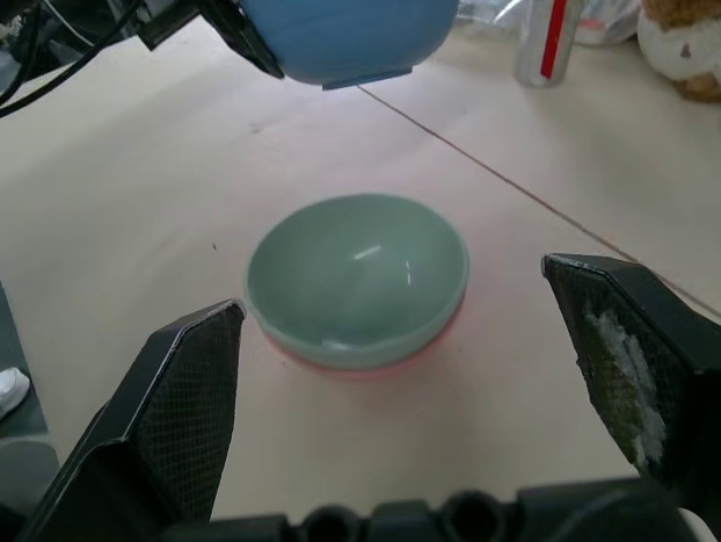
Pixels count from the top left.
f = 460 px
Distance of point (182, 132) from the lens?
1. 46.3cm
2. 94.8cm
1. 46.3cm
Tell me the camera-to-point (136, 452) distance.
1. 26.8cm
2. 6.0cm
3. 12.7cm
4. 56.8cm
2. 6.0cm
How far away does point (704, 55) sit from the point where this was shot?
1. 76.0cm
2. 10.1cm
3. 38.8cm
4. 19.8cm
3. 38.8cm
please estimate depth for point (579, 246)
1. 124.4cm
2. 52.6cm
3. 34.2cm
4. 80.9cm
3. 34.2cm
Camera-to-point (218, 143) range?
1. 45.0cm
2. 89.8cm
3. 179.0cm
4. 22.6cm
1. 45.0cm
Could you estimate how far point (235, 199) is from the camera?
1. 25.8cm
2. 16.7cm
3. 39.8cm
3. 39.8cm
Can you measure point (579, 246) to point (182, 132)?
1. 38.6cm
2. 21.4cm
1. 38.6cm
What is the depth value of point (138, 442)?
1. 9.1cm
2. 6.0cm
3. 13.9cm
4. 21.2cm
2. 6.0cm
